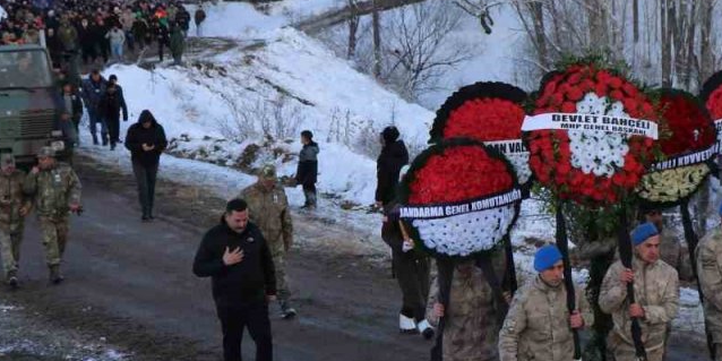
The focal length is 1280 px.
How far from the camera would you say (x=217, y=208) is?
18.9 m

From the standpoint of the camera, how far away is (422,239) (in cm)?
898

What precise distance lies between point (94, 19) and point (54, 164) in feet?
73.4

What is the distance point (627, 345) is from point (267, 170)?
5155mm

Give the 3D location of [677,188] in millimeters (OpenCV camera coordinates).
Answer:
(2530, 64, 10124)

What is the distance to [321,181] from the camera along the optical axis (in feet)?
65.7

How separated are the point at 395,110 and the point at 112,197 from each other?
15.4m

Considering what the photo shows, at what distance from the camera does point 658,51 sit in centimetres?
3718

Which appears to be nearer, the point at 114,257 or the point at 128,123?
the point at 114,257

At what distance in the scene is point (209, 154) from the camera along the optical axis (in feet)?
76.2

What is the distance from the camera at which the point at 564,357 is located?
8.05m

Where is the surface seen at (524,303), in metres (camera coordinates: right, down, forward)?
(1.04, 0.79, 8.12)

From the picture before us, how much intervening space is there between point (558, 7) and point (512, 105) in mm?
22870

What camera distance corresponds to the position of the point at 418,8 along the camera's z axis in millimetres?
47224

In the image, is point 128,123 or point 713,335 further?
point 128,123

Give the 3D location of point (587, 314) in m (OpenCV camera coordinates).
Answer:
(1.56, 0.92, 8.73)

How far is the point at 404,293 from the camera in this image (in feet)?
39.3

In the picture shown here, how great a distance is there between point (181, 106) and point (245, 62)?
23.0 ft

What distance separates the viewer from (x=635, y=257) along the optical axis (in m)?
8.69

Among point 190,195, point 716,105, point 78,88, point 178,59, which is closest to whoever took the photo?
point 716,105

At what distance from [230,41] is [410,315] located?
29.9 m

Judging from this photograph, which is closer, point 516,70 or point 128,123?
point 128,123

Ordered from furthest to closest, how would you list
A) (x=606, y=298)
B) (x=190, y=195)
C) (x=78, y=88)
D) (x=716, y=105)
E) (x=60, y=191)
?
(x=78, y=88)
(x=190, y=195)
(x=60, y=191)
(x=716, y=105)
(x=606, y=298)
